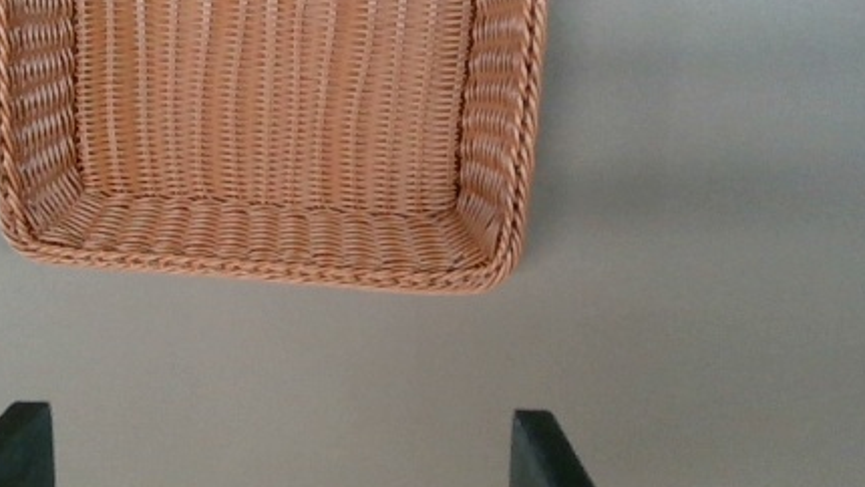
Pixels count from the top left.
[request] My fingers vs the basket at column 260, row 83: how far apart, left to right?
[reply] 1.6 inches left.
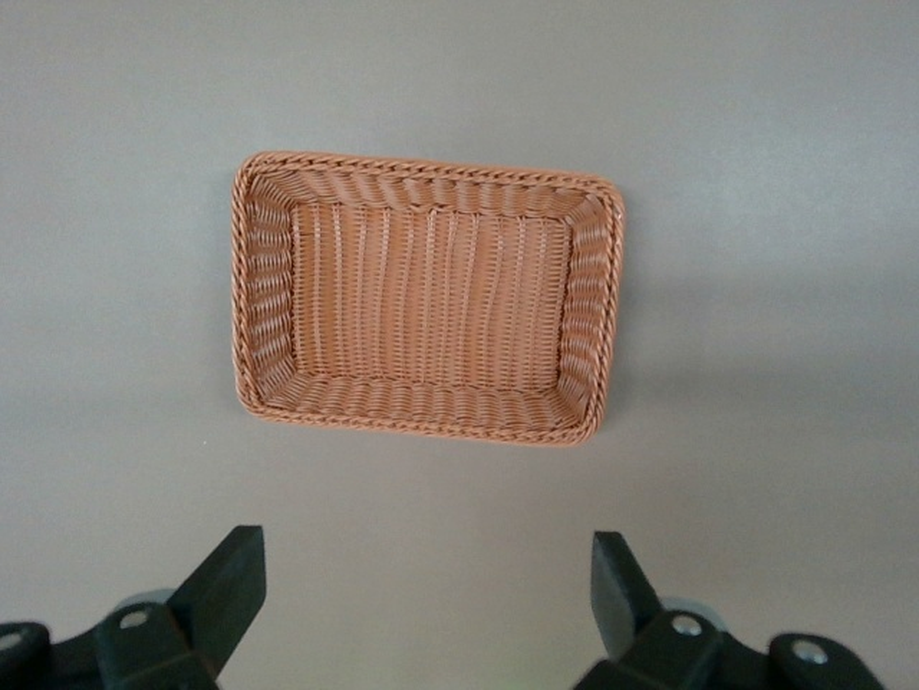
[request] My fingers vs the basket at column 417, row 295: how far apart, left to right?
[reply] 1.5 inches left.
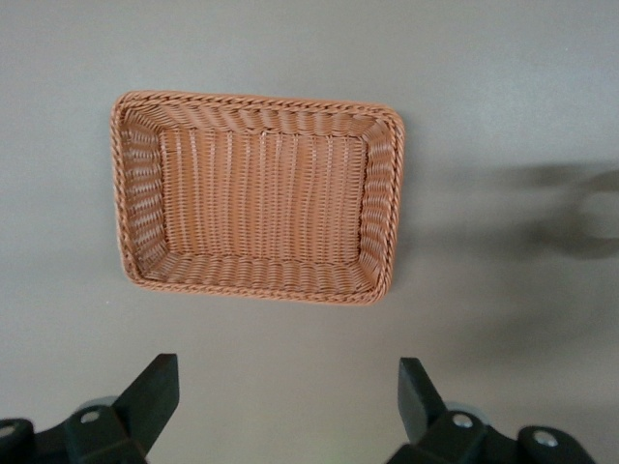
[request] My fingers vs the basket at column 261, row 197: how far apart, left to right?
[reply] 2.3 inches left.
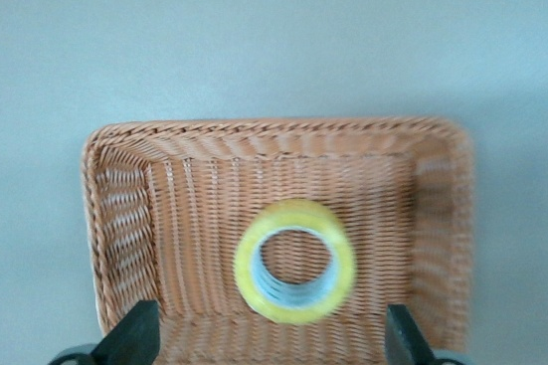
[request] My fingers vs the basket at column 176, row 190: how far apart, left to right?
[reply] 4.6 inches left.
